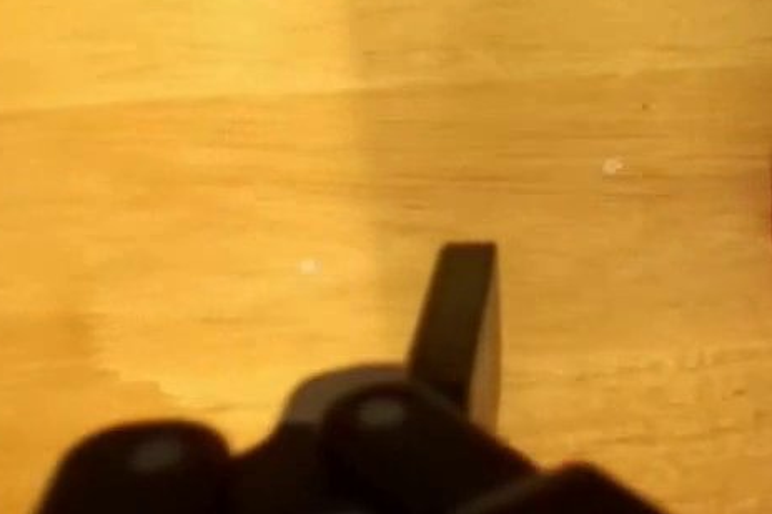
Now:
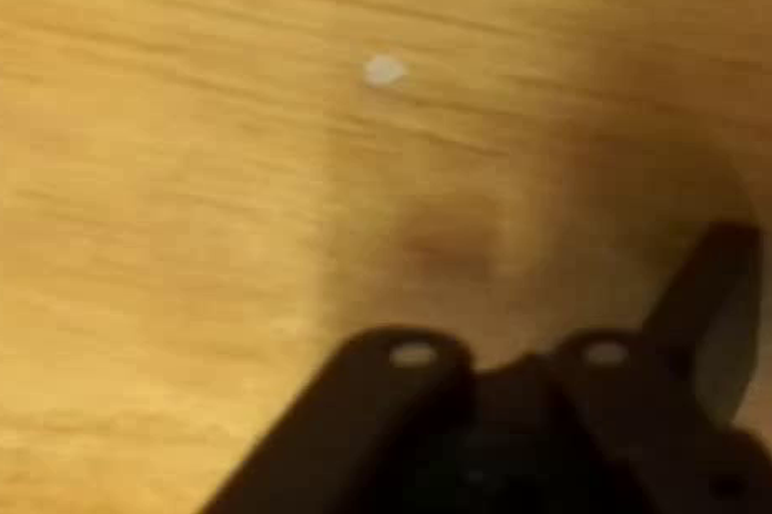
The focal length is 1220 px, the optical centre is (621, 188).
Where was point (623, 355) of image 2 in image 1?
on the gripper
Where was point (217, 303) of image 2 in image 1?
[545, 302]
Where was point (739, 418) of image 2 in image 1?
on the gripper
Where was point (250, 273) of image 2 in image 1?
[560, 283]
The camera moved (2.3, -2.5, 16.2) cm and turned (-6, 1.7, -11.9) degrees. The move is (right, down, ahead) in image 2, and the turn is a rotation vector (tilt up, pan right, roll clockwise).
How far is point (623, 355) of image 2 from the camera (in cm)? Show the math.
In image 1: it moves with the camera, so can't triangulate
Estimated depth ≈ 12.1 cm
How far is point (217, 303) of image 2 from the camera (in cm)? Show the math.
In image 1: (545, 302)
Lens distortion: small
With the camera's turn undone = (545, 302) rotated by (6, -1.7, 11.9) degrees = (500, 153)
Parallax in x = 500 − 217 = 283 px
Pixels from centre = 500 − 621 = -121 px
Depth = (focal length × move right − pixels from centre × move ahead) ÷ parallax = (1220 × 2.3 − (-121) × 16.2) ÷ 283 = (2806 − (-1960.2)) ÷ 283 = 4766.2 ÷ 283 = 16.8 cm
